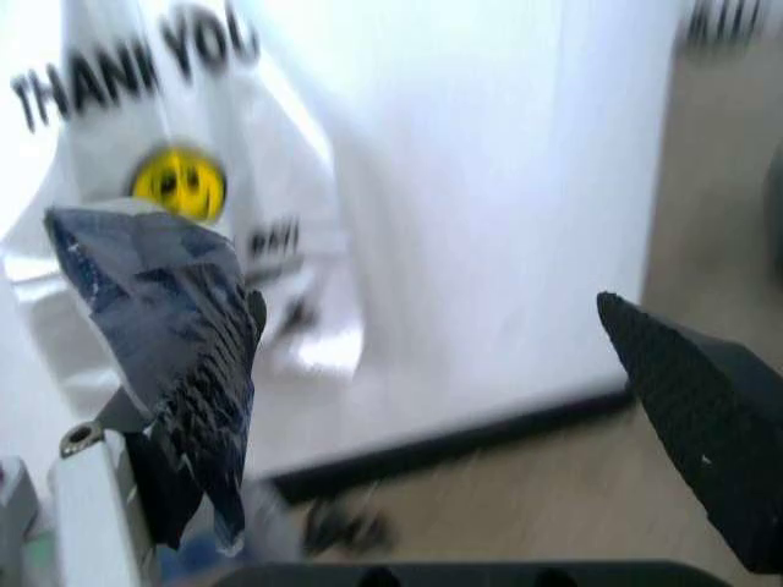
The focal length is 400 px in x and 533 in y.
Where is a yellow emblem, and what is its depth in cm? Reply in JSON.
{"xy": [178, 177], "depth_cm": 38.3}
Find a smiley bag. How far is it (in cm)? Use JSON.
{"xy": [155, 103], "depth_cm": 35.9}
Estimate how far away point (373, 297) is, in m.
0.463
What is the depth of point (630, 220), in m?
0.461
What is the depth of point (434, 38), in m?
0.371
